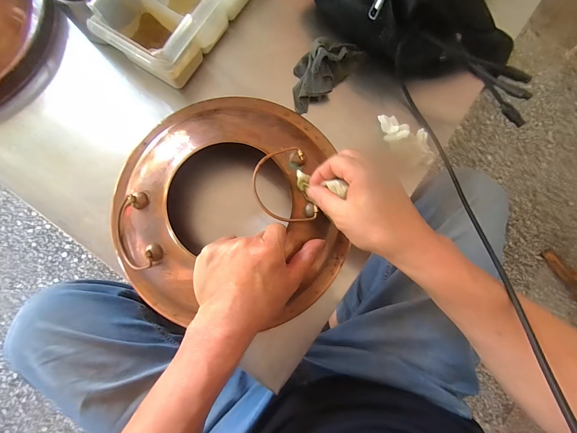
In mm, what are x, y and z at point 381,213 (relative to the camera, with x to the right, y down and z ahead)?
(81, -2, 246)

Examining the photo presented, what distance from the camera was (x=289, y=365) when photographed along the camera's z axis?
1.090ft

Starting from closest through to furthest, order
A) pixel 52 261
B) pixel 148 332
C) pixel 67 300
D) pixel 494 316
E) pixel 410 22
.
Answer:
pixel 494 316 < pixel 410 22 < pixel 67 300 < pixel 148 332 < pixel 52 261

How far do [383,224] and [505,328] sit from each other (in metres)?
0.130

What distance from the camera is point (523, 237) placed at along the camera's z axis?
0.820m

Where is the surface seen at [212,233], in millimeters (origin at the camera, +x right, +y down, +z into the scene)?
(-94, 20, 346)

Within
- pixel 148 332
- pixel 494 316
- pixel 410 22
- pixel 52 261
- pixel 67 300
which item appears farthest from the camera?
pixel 52 261

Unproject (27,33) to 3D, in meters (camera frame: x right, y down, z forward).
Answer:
(-0.332, -0.232, 0.359)

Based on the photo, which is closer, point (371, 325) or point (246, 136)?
point (246, 136)

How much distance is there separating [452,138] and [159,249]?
0.889m

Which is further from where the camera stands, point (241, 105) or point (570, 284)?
point (570, 284)

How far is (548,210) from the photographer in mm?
828

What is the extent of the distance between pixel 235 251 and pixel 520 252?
90.7cm

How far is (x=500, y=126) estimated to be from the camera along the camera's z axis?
0.864 metres

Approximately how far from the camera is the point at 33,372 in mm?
337

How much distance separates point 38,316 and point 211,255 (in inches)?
9.83

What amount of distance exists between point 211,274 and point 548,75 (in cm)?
121.8

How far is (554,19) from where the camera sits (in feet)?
3.144

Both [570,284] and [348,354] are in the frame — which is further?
[570,284]

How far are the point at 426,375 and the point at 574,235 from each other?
0.801 meters

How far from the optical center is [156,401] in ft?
0.823

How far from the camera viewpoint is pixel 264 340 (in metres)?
0.345

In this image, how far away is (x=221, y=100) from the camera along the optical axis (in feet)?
1.221
